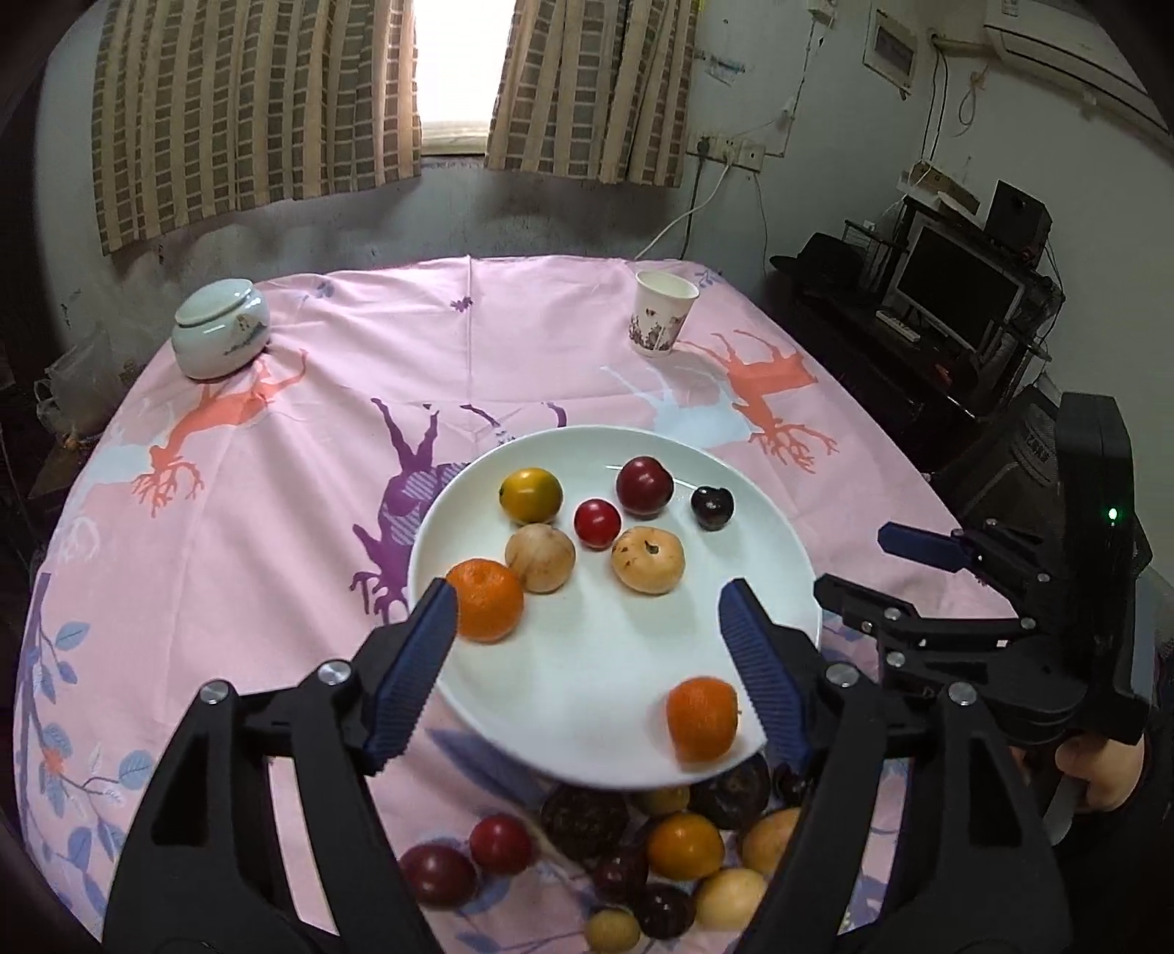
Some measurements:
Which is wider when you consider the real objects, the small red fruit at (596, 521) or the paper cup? The paper cup.
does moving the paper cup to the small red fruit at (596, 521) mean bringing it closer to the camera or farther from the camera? Closer.
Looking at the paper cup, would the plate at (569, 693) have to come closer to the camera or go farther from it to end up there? Farther.
